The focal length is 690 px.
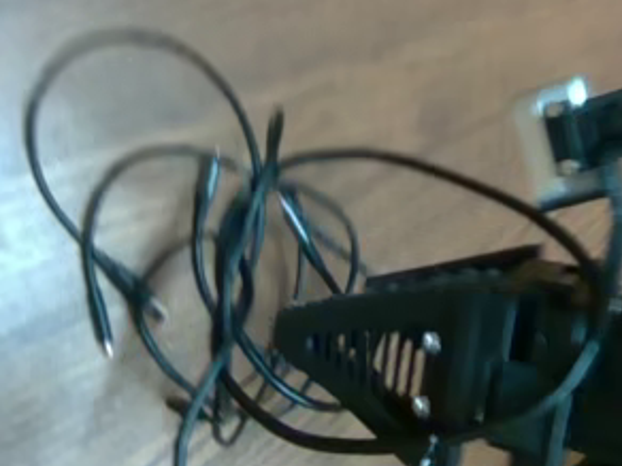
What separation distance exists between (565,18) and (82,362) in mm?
489

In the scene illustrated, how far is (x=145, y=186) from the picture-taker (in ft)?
1.342

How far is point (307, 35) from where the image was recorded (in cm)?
47.4

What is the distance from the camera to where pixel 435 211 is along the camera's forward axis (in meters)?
0.511

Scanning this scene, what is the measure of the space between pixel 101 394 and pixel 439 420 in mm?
239

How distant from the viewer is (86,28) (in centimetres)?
40.4

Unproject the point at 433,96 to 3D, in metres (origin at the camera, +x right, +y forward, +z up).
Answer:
(0.093, 0.522, 0.102)

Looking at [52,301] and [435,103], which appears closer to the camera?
[52,301]

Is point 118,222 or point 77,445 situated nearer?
point 77,445

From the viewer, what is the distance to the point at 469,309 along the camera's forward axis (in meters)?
0.193

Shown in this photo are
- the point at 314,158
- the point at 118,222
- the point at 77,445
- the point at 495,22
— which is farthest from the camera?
the point at 495,22

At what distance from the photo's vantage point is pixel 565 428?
20.1 centimetres

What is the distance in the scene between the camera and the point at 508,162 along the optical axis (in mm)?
552

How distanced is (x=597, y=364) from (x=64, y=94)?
31.3 cm

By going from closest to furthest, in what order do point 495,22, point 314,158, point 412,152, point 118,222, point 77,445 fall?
point 77,445 → point 118,222 → point 314,158 → point 412,152 → point 495,22

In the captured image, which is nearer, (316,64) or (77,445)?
(77,445)

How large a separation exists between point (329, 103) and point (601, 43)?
0.309 metres

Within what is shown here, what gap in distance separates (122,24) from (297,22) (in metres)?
0.116

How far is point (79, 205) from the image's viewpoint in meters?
0.390

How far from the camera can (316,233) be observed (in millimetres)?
459

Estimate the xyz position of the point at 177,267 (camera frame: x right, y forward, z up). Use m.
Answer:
(-0.077, 0.412, -0.020)

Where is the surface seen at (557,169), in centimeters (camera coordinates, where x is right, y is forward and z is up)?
(7.8, 21.4, 2.0)
